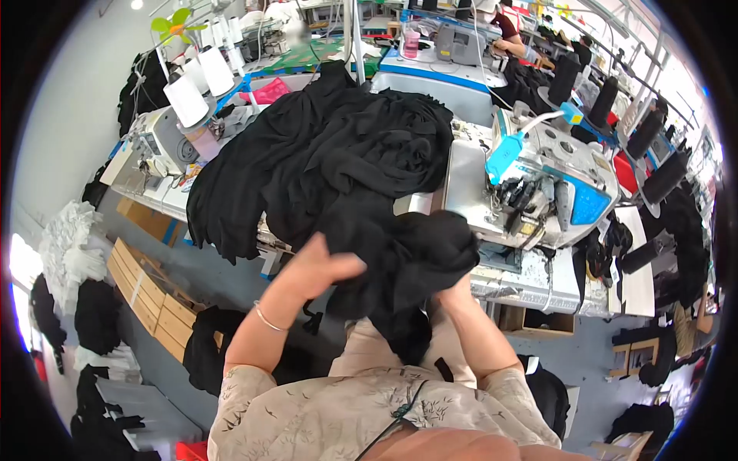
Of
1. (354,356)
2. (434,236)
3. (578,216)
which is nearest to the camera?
(434,236)

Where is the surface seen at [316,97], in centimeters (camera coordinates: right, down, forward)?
(-17.2, -42.5, 62.7)

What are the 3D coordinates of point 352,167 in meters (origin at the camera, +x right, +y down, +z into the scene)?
(-0.040, -0.137, 0.469)

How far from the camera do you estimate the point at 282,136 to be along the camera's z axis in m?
0.567

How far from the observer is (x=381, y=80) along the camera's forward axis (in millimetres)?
872

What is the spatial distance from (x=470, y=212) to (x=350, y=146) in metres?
0.321

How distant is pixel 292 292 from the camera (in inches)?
10.87

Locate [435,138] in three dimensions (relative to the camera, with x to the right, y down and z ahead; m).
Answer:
(0.165, -0.248, 0.562)

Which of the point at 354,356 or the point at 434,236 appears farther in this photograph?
the point at 354,356

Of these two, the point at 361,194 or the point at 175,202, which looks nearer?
the point at 361,194

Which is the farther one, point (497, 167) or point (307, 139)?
point (307, 139)

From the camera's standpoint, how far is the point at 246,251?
52.4 centimetres

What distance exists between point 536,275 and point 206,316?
3.543 ft

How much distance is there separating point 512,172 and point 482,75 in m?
0.832

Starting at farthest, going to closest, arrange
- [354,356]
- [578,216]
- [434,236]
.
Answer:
[354,356]
[578,216]
[434,236]

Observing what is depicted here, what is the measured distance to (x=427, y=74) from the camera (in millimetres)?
837

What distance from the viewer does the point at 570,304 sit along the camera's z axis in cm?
39.9

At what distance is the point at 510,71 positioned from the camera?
2.603 ft

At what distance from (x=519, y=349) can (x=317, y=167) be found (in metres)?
1.389

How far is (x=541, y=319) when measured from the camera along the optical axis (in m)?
0.924

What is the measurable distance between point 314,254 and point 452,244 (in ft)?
0.550

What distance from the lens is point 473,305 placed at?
0.290 metres

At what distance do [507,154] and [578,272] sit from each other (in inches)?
16.15
